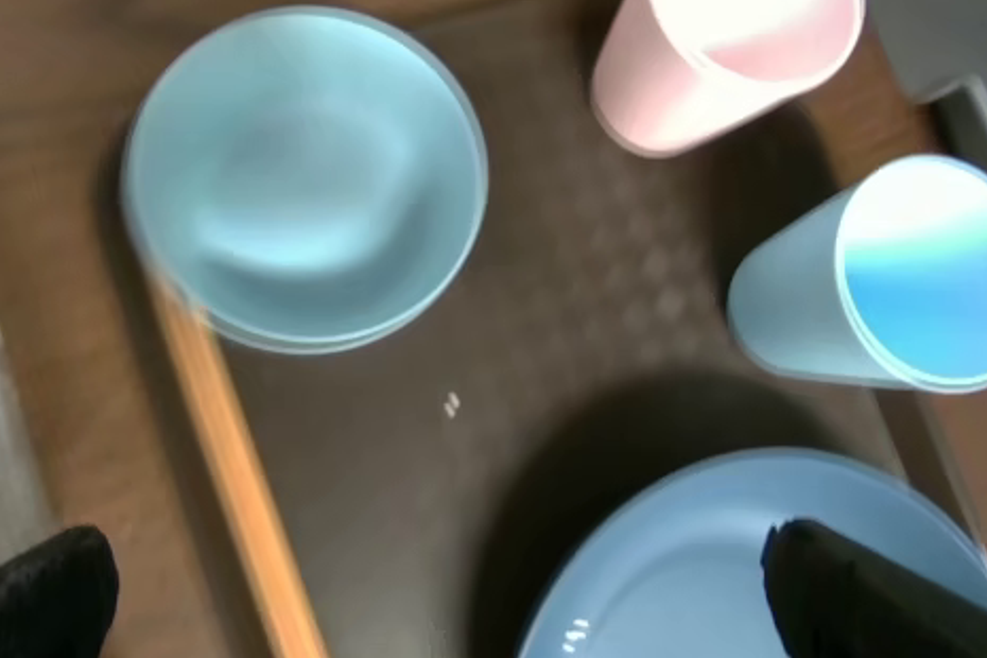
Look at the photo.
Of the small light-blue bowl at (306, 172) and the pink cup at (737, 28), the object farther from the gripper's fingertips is the pink cup.
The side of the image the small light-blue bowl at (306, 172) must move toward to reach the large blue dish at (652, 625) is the right.
